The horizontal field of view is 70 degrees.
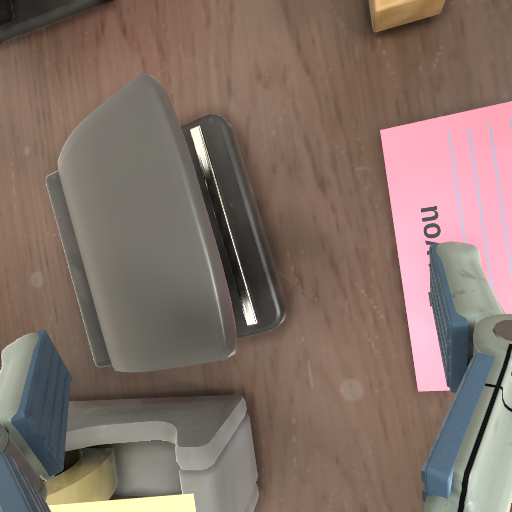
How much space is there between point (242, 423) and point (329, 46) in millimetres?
197

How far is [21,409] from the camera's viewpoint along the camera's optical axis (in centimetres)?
9.0

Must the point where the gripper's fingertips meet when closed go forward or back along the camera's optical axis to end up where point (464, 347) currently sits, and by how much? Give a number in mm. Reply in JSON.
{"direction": "back", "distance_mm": 40}

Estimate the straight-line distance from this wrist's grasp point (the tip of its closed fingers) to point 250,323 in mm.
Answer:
57

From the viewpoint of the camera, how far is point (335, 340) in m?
0.189

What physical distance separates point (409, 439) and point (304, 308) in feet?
0.266

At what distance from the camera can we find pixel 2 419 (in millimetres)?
87

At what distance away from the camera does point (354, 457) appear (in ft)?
0.617

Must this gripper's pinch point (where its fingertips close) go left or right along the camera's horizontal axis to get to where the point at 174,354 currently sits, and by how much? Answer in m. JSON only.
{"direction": "left", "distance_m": 0.025}

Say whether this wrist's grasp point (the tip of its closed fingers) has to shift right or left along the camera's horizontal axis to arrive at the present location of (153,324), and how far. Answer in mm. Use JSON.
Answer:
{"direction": "left", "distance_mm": 34}

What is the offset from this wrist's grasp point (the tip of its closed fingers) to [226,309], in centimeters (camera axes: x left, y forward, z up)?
(0.5, 0.4, 0.1)

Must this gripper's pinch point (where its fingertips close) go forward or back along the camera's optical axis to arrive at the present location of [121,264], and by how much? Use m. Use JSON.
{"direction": "forward", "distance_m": 0.023}

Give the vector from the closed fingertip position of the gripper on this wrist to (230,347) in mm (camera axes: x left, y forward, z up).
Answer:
(4, 3, -12)

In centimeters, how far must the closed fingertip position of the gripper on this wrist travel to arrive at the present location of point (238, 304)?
6.0

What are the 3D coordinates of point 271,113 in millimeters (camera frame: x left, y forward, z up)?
(-8, 193, 75)

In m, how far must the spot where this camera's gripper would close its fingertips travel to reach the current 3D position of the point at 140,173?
0.064

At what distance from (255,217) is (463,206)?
3.81 inches

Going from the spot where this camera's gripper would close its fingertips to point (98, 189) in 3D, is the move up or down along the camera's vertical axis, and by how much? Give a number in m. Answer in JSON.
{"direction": "up", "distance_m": 0.047}

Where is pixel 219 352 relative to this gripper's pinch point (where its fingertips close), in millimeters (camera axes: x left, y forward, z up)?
(7, 2, -13)

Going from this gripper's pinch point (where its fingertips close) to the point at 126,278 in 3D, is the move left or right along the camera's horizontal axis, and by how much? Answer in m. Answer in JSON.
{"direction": "left", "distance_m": 0.047}
